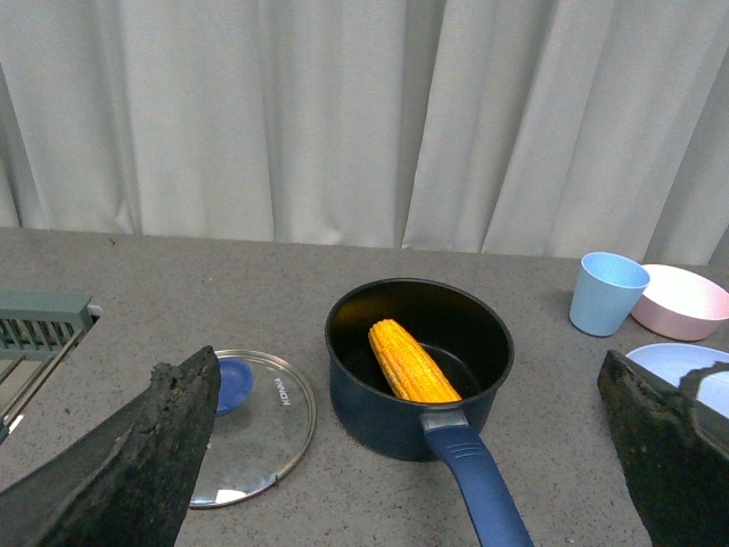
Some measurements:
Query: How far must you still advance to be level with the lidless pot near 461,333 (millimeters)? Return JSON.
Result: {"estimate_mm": 308}
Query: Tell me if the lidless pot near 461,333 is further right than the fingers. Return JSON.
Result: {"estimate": true}
